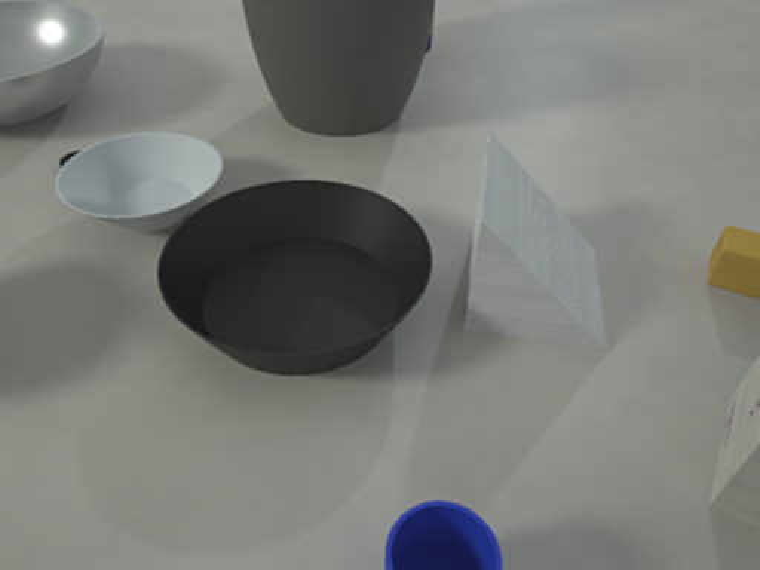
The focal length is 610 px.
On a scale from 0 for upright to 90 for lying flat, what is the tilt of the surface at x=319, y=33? 4°.
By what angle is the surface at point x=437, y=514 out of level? 89°.
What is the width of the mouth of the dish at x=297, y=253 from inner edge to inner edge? 12.0 cm.
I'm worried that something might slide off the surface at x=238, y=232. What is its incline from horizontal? 63°.
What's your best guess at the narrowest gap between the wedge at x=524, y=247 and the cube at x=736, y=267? 5.4 cm.
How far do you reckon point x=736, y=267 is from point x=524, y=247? 12.0 cm.
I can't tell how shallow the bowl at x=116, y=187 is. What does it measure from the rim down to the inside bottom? 2.0 cm.
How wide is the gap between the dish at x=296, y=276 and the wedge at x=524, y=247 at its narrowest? 1.7 cm.
